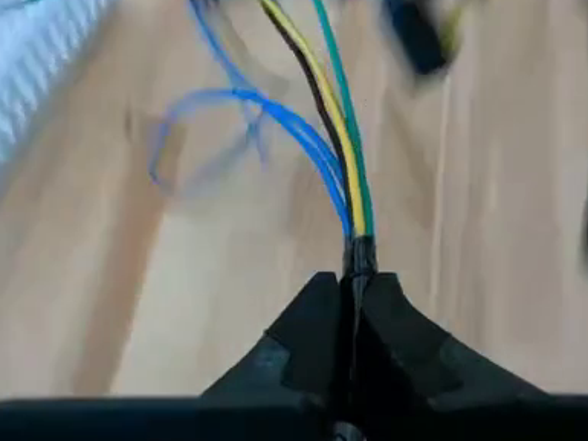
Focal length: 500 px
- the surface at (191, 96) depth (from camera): 37 cm.
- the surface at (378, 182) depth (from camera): 36 cm.
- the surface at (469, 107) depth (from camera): 39 cm.
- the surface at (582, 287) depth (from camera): 35 cm.
